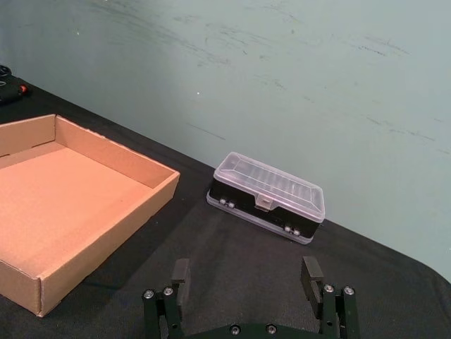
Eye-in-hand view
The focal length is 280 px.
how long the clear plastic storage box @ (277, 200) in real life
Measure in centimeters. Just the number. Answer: 14.9
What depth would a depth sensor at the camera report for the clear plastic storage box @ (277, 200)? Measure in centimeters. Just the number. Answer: 35.6
